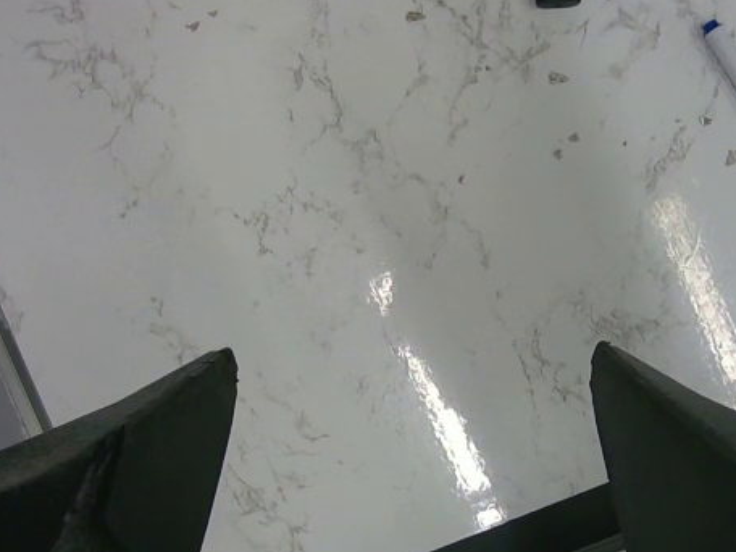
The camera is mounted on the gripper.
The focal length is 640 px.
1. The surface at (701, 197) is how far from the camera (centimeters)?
32.9
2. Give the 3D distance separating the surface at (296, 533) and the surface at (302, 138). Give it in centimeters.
22.7
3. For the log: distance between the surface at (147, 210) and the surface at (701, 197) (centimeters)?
31.0
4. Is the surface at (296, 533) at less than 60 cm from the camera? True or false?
True
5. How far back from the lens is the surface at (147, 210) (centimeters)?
37.5
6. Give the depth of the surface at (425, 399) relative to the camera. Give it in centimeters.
35.5
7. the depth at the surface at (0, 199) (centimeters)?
38.8
